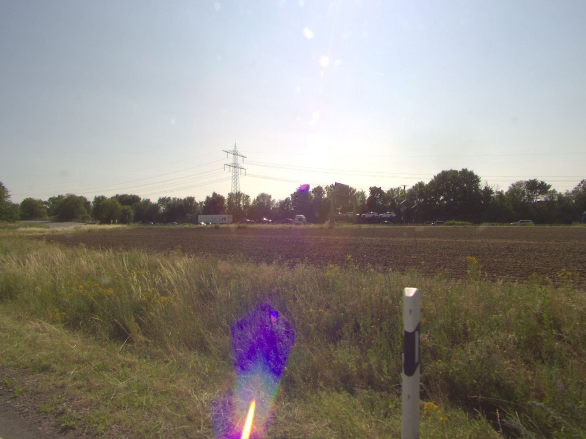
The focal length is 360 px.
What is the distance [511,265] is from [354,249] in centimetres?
624

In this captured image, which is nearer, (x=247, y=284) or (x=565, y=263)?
(x=247, y=284)

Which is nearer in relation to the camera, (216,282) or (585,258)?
(216,282)

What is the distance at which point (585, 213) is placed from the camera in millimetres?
79797

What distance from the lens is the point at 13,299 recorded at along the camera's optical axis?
7.11 metres

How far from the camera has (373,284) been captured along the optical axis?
5.87m

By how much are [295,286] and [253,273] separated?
1722 mm

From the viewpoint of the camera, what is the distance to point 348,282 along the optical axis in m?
6.18

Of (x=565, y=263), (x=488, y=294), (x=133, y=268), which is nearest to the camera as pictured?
(x=488, y=294)

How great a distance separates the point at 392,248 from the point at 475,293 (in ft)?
32.6

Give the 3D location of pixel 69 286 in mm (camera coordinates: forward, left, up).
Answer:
(7471, 4713, -1362)

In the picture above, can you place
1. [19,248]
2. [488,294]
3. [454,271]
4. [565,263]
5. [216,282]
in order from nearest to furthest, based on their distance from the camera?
[488,294]
[216,282]
[454,271]
[565,263]
[19,248]

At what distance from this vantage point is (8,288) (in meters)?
8.47

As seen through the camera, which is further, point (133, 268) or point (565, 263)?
point (565, 263)

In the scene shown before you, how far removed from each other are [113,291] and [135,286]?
2.84 feet

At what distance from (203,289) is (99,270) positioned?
3.26 meters

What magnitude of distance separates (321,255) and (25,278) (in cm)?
858

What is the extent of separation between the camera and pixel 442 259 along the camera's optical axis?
1145cm

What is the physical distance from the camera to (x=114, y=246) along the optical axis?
17913 mm

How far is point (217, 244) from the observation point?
62.0 feet

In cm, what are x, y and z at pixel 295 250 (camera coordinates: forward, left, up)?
(1465, -10, -123)

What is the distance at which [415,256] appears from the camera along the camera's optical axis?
12.5m

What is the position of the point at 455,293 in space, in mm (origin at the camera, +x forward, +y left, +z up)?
(5492, -2464, -1081)
